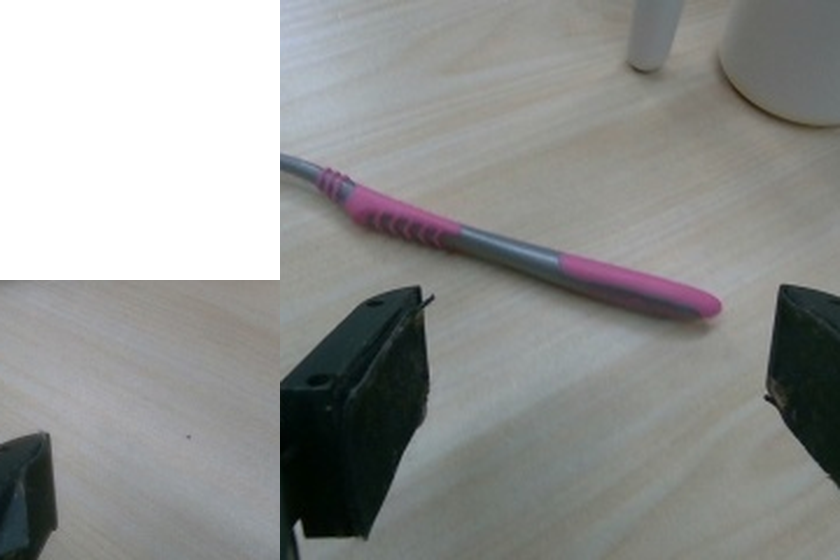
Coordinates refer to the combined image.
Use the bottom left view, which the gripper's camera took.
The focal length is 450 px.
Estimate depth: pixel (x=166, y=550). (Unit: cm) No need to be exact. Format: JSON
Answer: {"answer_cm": 12}
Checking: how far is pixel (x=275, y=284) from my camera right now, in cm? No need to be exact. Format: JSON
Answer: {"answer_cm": 16}
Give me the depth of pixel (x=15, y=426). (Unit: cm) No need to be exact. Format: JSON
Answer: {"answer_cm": 15}
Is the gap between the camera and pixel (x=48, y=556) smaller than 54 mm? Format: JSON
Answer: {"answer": false}
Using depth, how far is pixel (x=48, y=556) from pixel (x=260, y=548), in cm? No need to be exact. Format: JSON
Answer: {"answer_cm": 6}
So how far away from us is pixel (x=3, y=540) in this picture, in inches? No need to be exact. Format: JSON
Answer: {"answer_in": 3}
